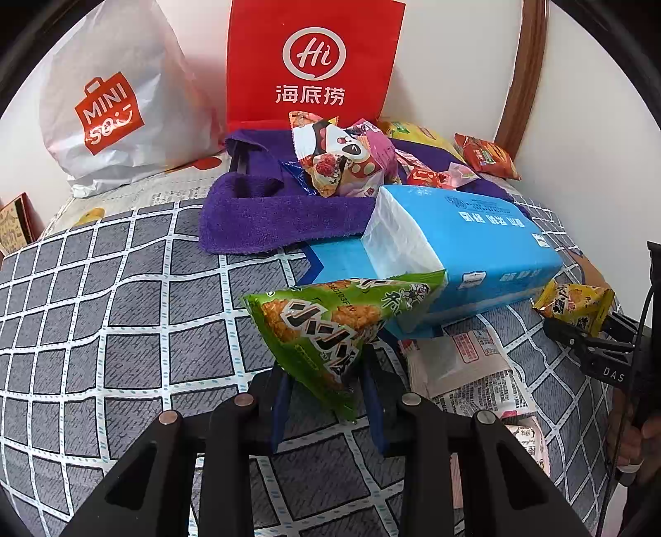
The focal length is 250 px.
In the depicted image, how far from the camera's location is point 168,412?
6.3 centimetres

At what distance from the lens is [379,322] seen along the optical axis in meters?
0.09

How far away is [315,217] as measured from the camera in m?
0.17

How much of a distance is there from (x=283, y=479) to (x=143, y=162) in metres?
0.36

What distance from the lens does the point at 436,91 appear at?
40.4 cm

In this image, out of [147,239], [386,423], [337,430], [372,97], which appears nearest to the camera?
[386,423]

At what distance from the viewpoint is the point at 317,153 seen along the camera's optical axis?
0.15 m

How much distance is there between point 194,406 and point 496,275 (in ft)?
0.57

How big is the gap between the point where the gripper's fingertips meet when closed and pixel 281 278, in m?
0.06

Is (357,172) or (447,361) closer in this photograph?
(447,361)

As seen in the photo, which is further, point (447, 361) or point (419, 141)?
point (419, 141)

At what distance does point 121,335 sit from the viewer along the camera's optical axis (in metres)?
0.12

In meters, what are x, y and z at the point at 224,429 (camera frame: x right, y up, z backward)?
(-0.029, -0.041, -0.060)

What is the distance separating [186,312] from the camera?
138 mm

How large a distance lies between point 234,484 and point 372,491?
7.5cm

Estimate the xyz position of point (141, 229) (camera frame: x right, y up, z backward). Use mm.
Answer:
(-158, 49, -173)

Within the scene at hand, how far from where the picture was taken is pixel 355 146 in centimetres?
15.1

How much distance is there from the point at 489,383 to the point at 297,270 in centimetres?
13.7

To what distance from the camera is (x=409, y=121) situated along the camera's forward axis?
0.45 metres

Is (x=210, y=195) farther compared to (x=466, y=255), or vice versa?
(x=210, y=195)

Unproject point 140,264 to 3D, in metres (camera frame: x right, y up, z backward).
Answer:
(-0.137, 0.016, -0.151)

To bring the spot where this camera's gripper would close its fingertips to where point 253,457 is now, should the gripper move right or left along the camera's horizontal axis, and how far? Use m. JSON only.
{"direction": "left", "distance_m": 0.032}

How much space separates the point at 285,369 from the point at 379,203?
0.418 ft

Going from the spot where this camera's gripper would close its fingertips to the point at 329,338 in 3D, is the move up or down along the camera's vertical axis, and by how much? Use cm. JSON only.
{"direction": "up", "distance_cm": 1.7}

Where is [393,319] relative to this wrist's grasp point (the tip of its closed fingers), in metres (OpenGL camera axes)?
(0.042, 0.014, -0.023)

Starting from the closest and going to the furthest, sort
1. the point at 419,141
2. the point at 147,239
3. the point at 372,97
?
the point at 147,239, the point at 372,97, the point at 419,141
